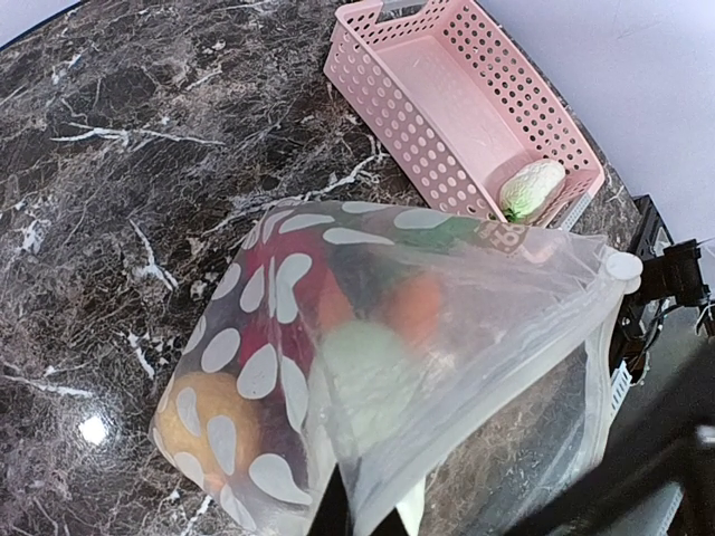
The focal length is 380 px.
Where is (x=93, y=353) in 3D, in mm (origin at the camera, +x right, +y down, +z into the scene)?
(-198, 65, 249)

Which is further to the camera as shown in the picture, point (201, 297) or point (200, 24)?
point (200, 24)

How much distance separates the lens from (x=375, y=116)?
1.155 ft

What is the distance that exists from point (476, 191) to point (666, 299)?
47.4 cm

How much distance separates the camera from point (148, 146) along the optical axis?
296 mm

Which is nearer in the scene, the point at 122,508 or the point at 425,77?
the point at 122,508

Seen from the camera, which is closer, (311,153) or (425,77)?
(311,153)

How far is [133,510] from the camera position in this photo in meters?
0.230

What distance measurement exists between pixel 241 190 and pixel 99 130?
0.496 ft

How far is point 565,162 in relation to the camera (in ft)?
1.352

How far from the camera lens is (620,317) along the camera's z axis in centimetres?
44.3

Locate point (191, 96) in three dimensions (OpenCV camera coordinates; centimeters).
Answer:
(-14.9, -16.5, 31.9)

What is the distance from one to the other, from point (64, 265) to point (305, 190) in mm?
221

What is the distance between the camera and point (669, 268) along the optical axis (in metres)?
0.392

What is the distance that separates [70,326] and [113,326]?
38mm

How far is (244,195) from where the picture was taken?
31.7cm

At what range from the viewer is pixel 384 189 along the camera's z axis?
36.3 centimetres

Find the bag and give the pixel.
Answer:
[380, 357]
